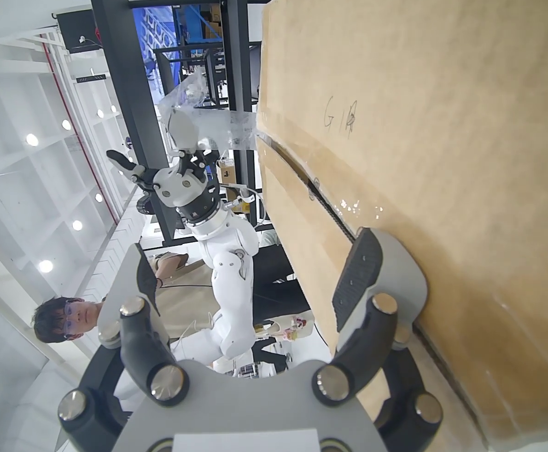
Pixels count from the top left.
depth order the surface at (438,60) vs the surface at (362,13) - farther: surface at (362,13)
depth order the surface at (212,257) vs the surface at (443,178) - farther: surface at (212,257)
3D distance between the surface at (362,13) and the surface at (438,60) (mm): 48
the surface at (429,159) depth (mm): 77
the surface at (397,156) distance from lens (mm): 89
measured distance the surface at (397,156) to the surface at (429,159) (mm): 14
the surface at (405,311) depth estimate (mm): 78
